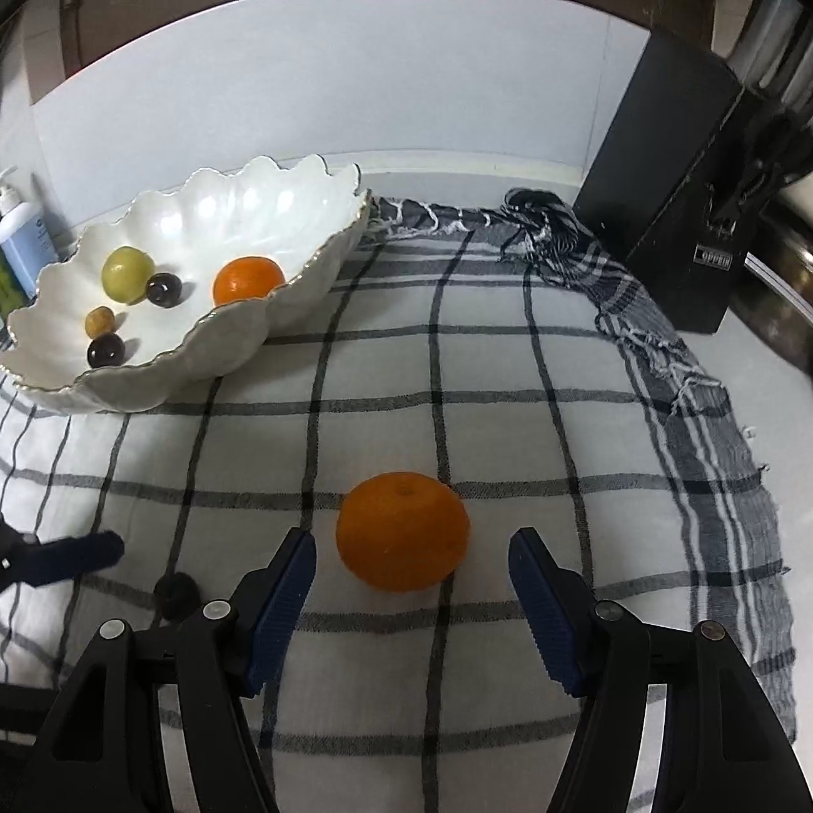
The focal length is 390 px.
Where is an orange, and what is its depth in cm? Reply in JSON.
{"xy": [401, 523], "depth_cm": 12.1}
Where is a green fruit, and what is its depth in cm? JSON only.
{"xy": [126, 272], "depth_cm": 21.5}
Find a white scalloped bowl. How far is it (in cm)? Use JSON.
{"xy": [304, 216], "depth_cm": 25.8}
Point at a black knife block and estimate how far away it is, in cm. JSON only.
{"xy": [672, 154], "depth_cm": 15.5}
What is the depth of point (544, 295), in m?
0.252
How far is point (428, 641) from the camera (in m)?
0.129
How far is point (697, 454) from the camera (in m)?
0.175
